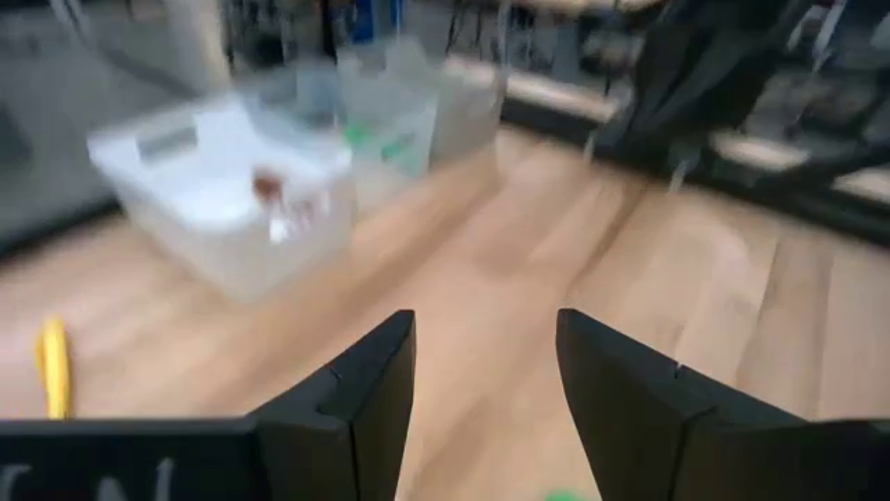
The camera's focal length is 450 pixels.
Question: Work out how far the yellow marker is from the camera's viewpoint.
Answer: roughly 29.0 cm

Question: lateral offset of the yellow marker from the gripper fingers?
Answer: left 26.8 cm

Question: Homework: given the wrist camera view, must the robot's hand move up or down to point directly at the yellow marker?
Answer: down

